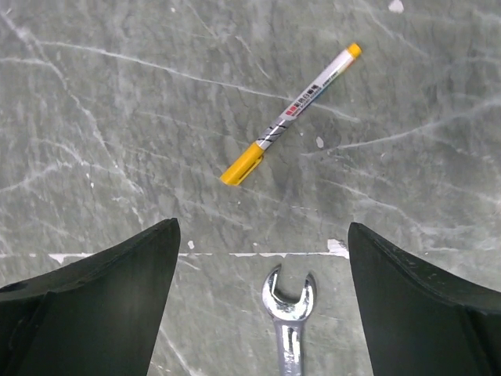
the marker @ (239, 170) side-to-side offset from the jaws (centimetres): 2.4 left
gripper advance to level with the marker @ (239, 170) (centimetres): 10.0
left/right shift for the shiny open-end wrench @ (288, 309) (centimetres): 1.5 right
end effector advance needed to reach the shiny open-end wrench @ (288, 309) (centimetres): 1.3
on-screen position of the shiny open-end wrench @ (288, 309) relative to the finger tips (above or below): below
